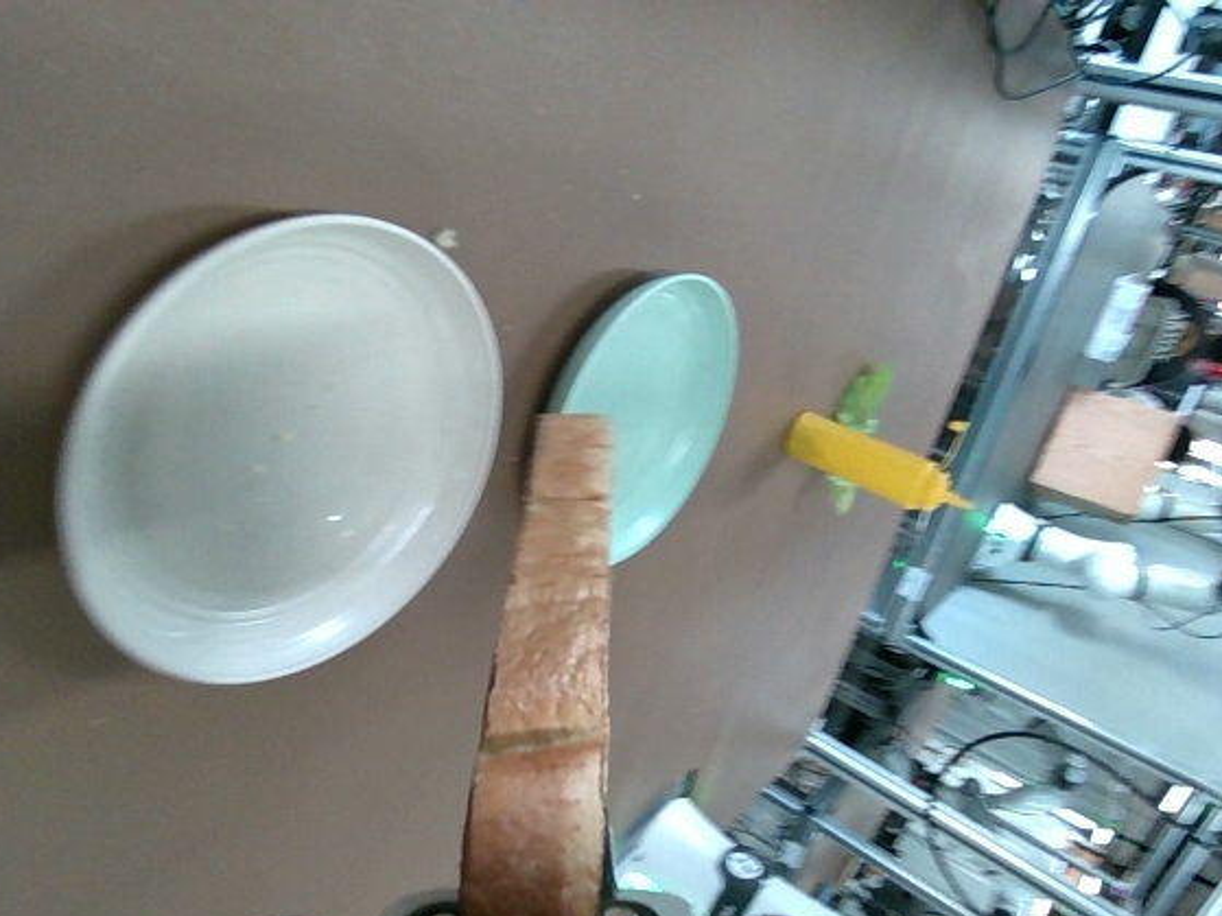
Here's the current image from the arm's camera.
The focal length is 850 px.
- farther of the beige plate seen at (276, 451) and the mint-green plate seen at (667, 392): the mint-green plate
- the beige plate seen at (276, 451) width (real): 19.4 cm
